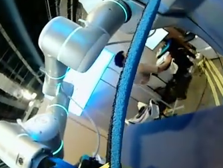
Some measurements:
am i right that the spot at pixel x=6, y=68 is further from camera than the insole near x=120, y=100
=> yes
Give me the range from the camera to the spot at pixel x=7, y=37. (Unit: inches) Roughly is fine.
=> about 144 inches
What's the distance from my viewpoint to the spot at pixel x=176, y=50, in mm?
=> about 2165 millimeters
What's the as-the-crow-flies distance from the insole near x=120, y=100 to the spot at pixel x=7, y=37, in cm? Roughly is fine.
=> about 531 centimeters
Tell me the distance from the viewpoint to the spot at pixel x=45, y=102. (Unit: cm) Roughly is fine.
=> about 222 centimeters
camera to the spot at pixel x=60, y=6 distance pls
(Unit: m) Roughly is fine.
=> about 5.14 meters
